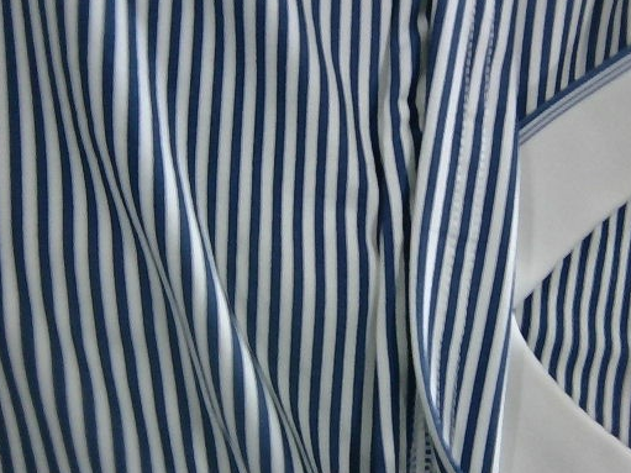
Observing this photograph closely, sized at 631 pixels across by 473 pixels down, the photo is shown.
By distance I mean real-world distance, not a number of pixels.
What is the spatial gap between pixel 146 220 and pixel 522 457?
133 millimetres

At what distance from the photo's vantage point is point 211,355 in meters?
0.155

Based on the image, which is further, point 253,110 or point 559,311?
point 559,311

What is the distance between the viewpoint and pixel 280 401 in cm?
16.6

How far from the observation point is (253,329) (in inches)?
6.46

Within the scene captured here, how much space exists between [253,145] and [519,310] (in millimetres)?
98

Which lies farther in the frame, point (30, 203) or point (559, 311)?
point (559, 311)

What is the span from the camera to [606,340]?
183 mm

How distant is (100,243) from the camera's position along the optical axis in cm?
15.6

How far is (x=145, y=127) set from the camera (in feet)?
0.491

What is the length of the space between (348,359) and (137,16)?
0.364 feet

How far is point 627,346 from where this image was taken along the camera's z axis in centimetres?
18.4

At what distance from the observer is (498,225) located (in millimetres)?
166

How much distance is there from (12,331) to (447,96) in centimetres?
13.4

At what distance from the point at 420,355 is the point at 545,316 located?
0.050 meters

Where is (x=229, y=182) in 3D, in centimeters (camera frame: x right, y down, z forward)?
(-2.4, -1.5, 16.1)

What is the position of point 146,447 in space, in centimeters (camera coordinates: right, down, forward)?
(-4.6, 5.8, 16.0)

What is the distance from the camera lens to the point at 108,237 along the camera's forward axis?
0.513 feet

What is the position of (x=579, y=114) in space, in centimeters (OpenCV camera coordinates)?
(8.2, -3.8, 17.2)

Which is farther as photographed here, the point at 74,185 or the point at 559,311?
the point at 559,311
